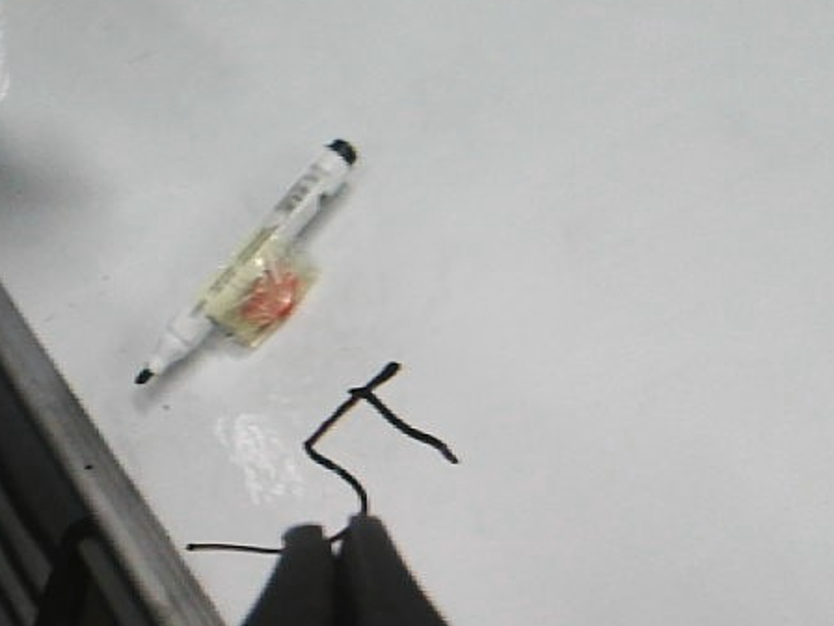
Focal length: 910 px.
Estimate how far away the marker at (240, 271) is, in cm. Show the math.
Real size ≈ 13.6 cm
Edge pixels: (142, 383), (352, 145)
Apparent size = sqrt((352 - 142)^2 + (383 - 145)^2) = 317 px
Depth = focal length * real size / apparent size = 910 * 13.6 / 317 = 39.0 cm
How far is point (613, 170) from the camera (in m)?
0.356
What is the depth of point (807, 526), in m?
0.282
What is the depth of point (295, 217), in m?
0.381
